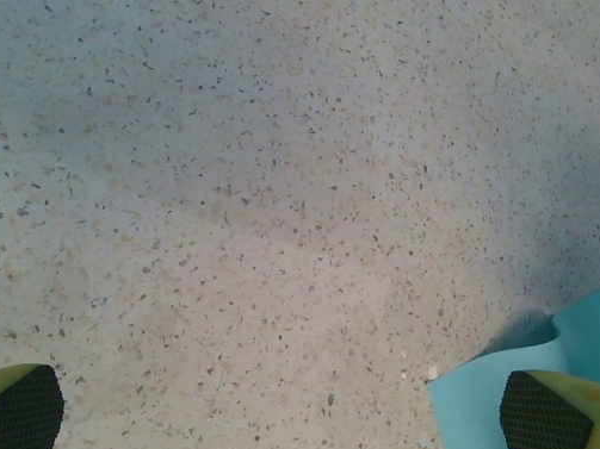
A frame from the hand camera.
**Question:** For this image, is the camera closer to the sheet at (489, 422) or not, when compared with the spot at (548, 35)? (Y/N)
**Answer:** Y.

